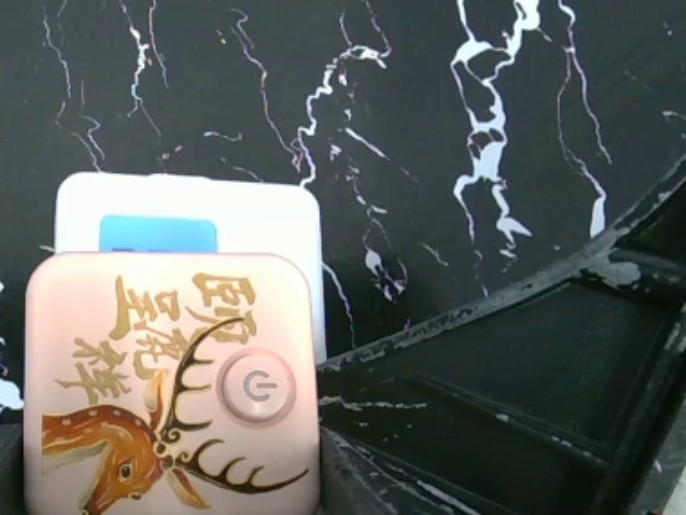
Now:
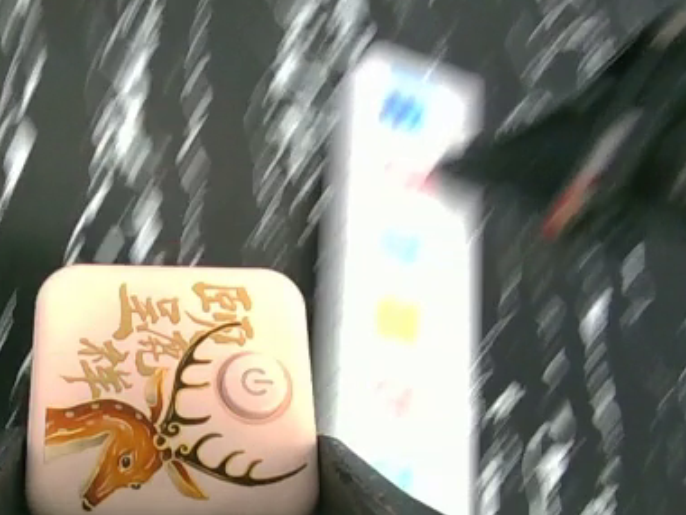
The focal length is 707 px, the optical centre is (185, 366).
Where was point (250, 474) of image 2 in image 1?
moved
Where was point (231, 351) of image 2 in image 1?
moved
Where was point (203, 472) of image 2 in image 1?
moved
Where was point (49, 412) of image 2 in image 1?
moved
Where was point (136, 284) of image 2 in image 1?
moved
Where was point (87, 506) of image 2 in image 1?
moved
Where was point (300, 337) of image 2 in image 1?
moved
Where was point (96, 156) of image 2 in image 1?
out of view
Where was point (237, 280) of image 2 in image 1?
moved
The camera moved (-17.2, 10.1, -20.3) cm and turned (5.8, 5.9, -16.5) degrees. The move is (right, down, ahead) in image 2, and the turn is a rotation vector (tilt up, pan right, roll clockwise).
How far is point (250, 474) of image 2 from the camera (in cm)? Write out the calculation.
Match in image 1: it moved, so can't triangulate
Depth: about 13.1 cm
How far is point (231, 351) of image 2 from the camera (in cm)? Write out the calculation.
Match in image 1: it moved, so can't triangulate
Depth: about 13.6 cm
